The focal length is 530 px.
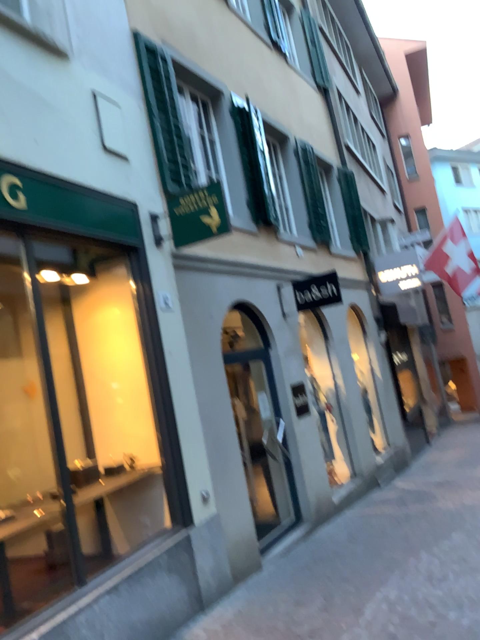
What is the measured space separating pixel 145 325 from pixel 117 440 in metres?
0.98

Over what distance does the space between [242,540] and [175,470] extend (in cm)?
109

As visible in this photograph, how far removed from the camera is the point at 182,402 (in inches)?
178

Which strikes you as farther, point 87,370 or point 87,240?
point 87,370

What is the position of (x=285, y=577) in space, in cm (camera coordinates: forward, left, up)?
(451, -39, -223)

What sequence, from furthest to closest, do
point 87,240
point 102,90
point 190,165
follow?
point 190,165
point 102,90
point 87,240

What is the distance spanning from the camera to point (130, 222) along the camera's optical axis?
4.37 metres

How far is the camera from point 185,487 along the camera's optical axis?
14.1 ft

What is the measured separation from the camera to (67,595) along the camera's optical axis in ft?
10.6

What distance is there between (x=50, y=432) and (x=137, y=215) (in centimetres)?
197

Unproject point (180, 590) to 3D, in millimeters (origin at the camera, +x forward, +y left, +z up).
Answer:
(3926, 432, -2033)

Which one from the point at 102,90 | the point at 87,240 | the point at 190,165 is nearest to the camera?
the point at 87,240

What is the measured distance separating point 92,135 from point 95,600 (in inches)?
129

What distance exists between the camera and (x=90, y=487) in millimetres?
3898

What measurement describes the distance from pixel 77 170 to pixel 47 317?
143 cm

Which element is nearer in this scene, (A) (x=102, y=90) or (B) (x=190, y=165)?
(A) (x=102, y=90)

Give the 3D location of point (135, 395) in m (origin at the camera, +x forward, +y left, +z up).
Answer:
(4.42, 0.86, -0.68)

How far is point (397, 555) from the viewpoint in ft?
14.5

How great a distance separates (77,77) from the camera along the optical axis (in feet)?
13.6

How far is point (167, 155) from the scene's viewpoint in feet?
15.4

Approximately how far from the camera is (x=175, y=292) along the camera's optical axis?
15.7 ft

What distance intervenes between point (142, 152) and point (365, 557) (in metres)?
3.99
